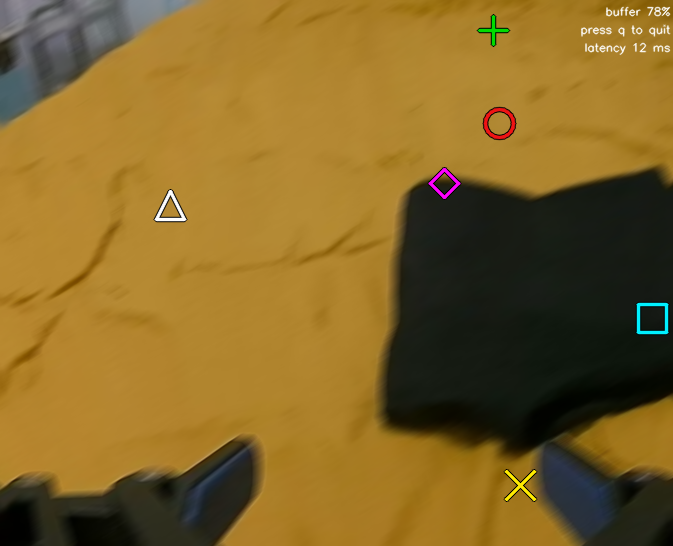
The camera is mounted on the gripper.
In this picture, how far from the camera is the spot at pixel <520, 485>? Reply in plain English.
0.205 metres, roughly.
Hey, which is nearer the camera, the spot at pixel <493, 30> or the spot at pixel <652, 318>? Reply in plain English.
The spot at pixel <652, 318> is nearer.
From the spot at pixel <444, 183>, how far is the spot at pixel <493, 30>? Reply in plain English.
Around 0.803 metres.
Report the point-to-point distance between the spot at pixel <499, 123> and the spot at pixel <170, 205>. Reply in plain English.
0.386 metres
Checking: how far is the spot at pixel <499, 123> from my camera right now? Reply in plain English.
Maybe 0.622 metres.
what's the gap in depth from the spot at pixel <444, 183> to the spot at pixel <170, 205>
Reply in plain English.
0.133 metres behind.
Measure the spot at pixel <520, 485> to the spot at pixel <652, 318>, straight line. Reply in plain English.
They're about 0.128 metres apart.
